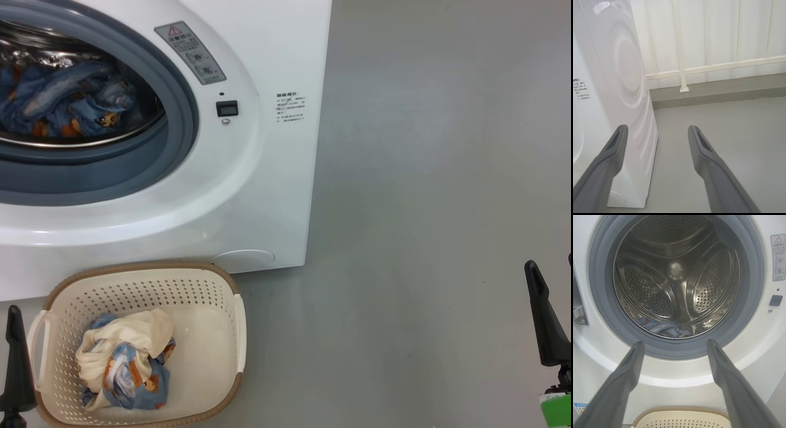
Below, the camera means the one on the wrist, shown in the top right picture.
The washing machine at (x=622, y=55): more than 640 millimeters from the lens or not?
[1] Yes [2] No
[2]
How far away does pixel (x=708, y=3) sit from the point where this was shot?
[1] 2249 millimeters [2] 533 millimeters [3] 1095 millimeters
[3]
For this image, determine the depth of pixel (x=767, y=111).
[1] 1049 millimeters [2] 1940 millimeters
[1]
Pixel (x=662, y=191) and pixel (x=587, y=127): which is further from the camera?
[1] pixel (x=662, y=191) [2] pixel (x=587, y=127)
[1]
Of the two, pixel (x=575, y=98) and pixel (x=737, y=17), which is closest to the camera?
[1] pixel (x=737, y=17) [2] pixel (x=575, y=98)
[2]
Pixel (x=735, y=30): less than 500 millimeters from camera?
[1] No [2] Yes
[1]
How far is pixel (x=708, y=3) located from pixel (x=735, y=30)?
[1] 260 millimeters [2] 464 millimeters
[1]
